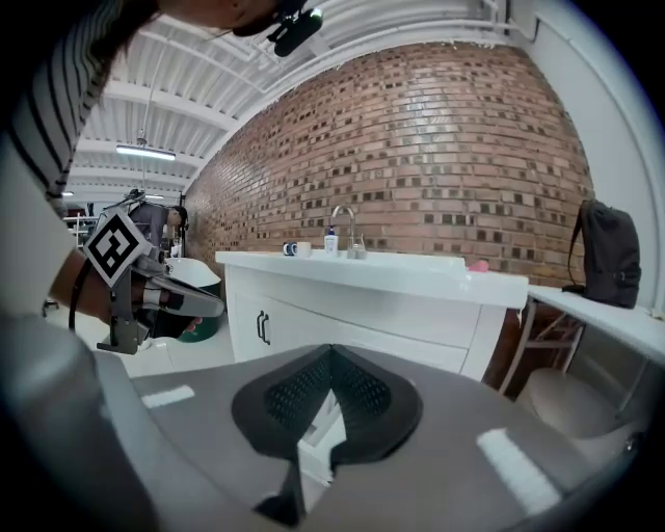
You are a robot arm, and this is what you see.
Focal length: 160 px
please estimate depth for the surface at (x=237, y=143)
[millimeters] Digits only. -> 1541
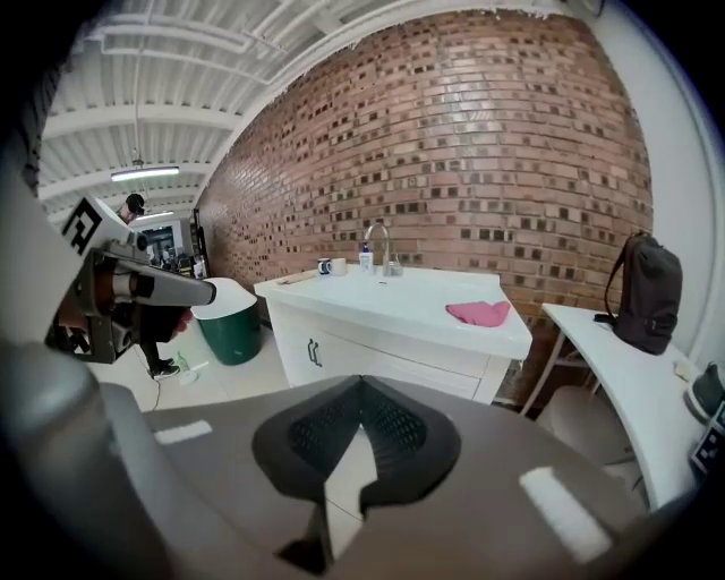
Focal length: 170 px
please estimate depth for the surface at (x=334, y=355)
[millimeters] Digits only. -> 625
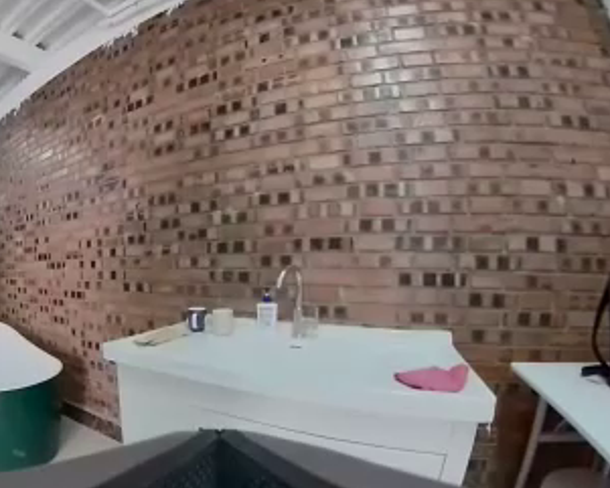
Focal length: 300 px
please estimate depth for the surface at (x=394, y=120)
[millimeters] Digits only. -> 1113
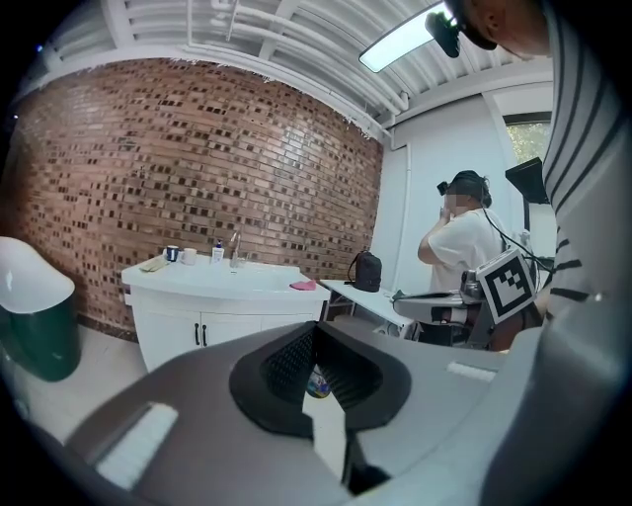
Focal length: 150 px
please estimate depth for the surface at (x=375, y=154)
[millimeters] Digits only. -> 1598
